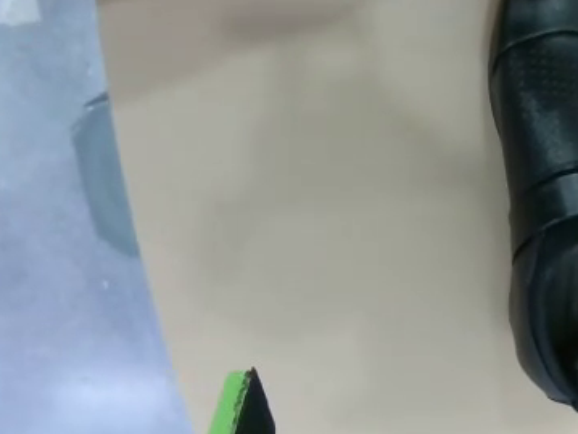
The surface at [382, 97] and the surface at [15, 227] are 129 centimeters apart.
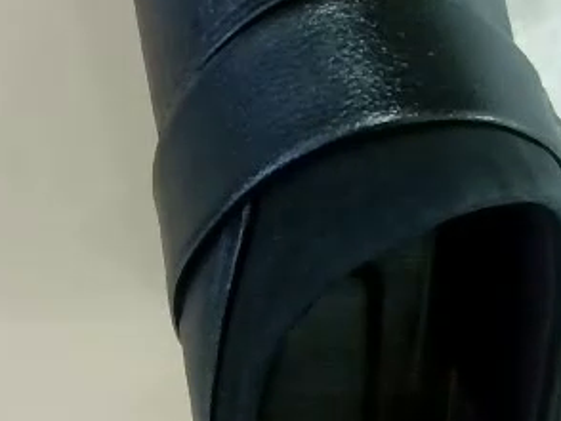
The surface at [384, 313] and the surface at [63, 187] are 27 centimeters apart.
